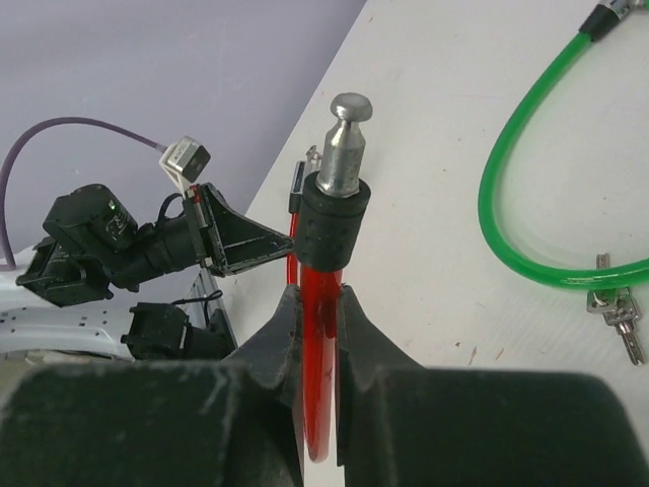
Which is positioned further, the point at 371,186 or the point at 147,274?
the point at 371,186

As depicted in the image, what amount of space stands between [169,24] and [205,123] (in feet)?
0.599

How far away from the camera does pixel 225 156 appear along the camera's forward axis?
2.785 ft

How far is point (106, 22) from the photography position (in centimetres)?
68.3

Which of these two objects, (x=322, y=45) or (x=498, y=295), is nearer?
(x=498, y=295)

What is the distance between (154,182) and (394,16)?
554 millimetres

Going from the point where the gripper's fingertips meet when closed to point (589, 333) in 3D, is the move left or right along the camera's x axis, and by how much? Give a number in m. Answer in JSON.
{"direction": "right", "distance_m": 0.166}

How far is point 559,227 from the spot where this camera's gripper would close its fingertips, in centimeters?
22.1

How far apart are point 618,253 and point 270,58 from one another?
74.6 cm

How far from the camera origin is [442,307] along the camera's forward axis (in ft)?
1.115

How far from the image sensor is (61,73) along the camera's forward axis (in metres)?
0.686

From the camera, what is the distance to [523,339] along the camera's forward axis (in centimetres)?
27.5

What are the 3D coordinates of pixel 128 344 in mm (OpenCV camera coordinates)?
(-278, 138, 550)

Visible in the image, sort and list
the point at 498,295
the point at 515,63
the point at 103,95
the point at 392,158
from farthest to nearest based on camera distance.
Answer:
1. the point at 103,95
2. the point at 392,158
3. the point at 515,63
4. the point at 498,295

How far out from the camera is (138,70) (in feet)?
2.390

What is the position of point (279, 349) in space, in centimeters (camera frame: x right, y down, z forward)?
(-1.0, 2.2, 8.5)

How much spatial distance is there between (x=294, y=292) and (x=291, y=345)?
42mm

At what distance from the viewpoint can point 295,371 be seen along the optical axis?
7.1 centimetres

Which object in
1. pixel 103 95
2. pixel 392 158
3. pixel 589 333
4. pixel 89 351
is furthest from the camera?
pixel 103 95

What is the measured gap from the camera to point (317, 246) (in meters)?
0.112

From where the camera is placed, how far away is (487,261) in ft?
1.060

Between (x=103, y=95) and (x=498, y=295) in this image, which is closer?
(x=498, y=295)

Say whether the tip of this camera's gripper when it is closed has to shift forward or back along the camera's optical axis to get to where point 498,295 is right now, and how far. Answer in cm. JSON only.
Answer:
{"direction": "forward", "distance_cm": 15.3}

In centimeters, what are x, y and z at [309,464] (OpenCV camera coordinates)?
(-1.6, 21.7, 39.2)

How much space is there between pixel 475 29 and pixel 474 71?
0.067m

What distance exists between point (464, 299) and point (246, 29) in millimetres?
703

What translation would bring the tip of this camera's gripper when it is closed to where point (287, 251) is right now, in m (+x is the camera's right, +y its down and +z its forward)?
(-0.042, -0.012, 0.298)
